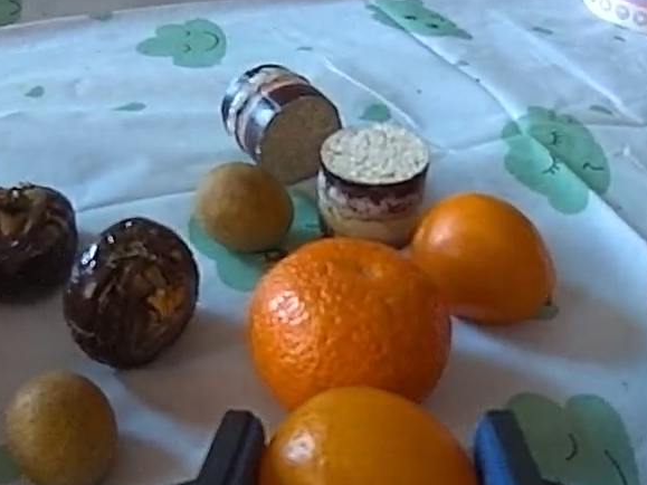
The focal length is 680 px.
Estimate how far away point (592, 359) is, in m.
0.180
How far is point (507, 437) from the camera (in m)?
0.108
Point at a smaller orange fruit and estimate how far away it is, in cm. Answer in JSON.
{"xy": [483, 251], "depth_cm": 17.5}
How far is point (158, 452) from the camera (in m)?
0.147
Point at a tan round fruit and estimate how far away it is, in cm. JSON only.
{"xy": [60, 433], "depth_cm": 12.7}
